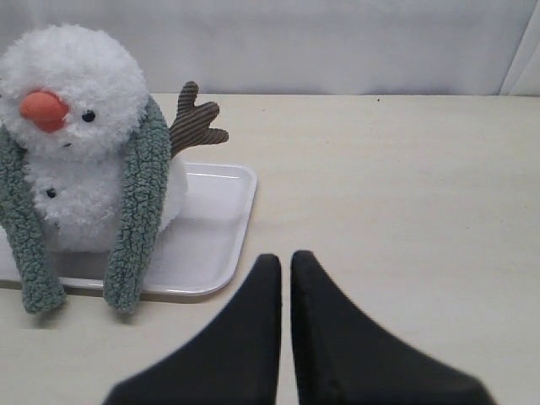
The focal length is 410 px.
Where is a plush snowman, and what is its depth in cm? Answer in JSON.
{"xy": [81, 94], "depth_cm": 28.4}
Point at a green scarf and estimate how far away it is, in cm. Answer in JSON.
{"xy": [138, 202], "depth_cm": 30.6}
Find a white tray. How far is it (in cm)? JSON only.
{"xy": [211, 236], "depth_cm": 40.2}
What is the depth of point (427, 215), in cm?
43.1
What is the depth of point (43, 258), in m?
0.310
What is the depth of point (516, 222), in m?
0.423
